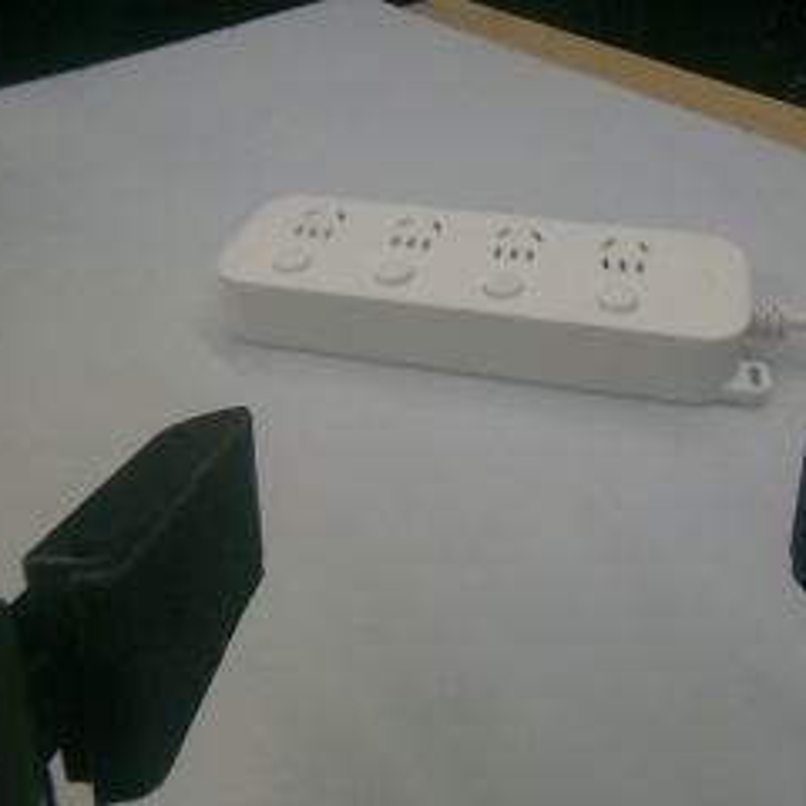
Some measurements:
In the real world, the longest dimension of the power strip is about 196 mm.
